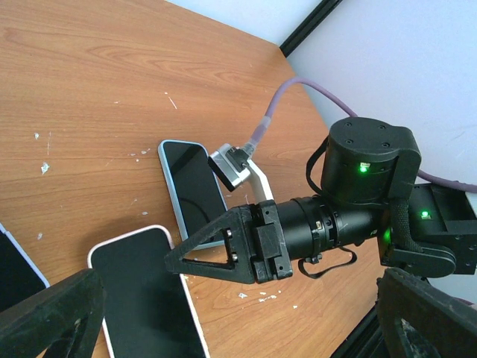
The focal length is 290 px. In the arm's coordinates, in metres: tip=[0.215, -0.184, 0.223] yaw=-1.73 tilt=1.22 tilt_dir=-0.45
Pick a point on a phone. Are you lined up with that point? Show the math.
Phone: at (190, 186)
Where the gripper would land if lowered straight down: below the picture
Offset right in the picture: about 0.071 m
Offset up in the picture: about 0.199 m
Picture right, in the arm's axes = (cos(yaw), sin(yaw)) = (cos(-1.73), sin(-1.73)) = (-0.159, -0.987)
Picture up, in the arm's axes = (-sin(yaw), cos(yaw)) = (0.987, -0.159)
Move = offset right * picture right + offset up * picture up = 0.071 * (-0.159, -0.987) + 0.199 * (0.987, -0.159) = (0.185, -0.102) m
New position = tip + move = (0.215, -0.184) + (0.185, -0.102) = (0.400, -0.286) m
Distance to move = sqrt(0.185^2 + (-0.102)^2) = 0.211 m
Lined up (within 0.02 m)? 0.211 >= 0.02, so no
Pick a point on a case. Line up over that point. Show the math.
Case: at (146, 297)
Where the gripper would land if lowered straight down: below the picture
Offset right in the picture: about 0.044 m
Offset up in the picture: about 0.055 m
Picture right, in the arm's axes = (cos(yaw), sin(yaw)) = (cos(-1.73), sin(-1.73)) = (-0.159, -0.987)
Picture up, in the arm's axes = (-sin(yaw), cos(yaw)) = (0.987, -0.159)
Move = offset right * picture right + offset up * picture up = 0.044 * (-0.159, -0.987) + 0.055 * (0.987, -0.159) = (0.047, -0.052) m
New position = tip + move = (0.215, -0.184) + (0.047, -0.052) = (0.262, -0.236) m
Distance to move = sqrt(0.047^2 + (-0.052)^2) = 0.070 m
Lined up to begin with (within 0.02 m)? 0.070 >= 0.02, so no
